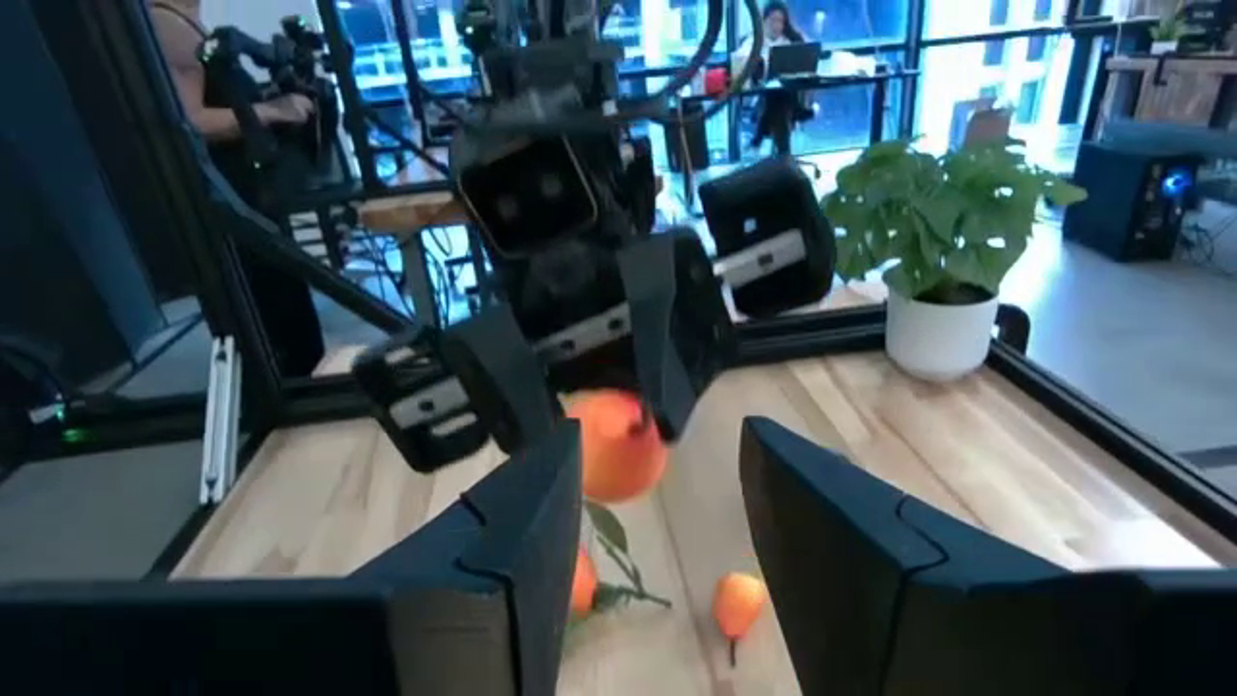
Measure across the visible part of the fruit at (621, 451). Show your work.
Real span ≈ 2.9 cm
Endpoints: (610, 391), (630, 497)
Apparent span = √((630 - 610)² + (497 - 391)²) = 108 px
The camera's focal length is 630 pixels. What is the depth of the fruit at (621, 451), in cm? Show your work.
Depth = focal length × real span / apparent span = 630 × 2.9 / 108 = 16.9 cm
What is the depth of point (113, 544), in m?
0.502
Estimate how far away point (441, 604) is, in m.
0.042
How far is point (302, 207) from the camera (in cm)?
165.2
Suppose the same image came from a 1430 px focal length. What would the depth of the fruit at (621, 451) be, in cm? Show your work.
Depth = focal length × real span / apparent span = 1430 × 2.9 / 108 = 38.4 cm
